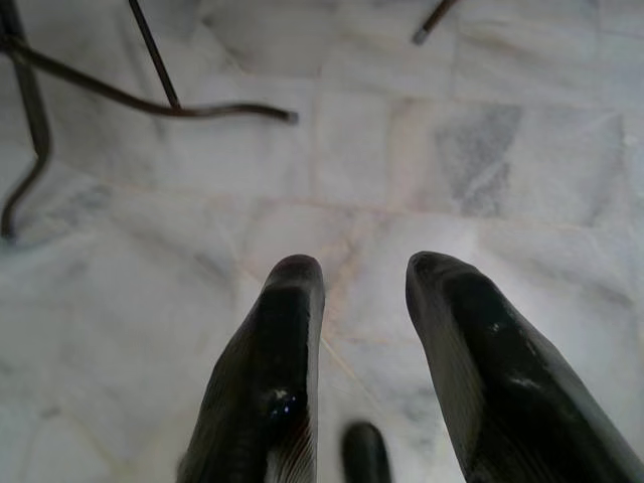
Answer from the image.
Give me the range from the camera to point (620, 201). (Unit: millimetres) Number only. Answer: 745
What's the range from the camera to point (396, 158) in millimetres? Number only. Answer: 817
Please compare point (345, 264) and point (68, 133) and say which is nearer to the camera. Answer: point (345, 264)
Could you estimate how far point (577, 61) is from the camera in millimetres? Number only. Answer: 846
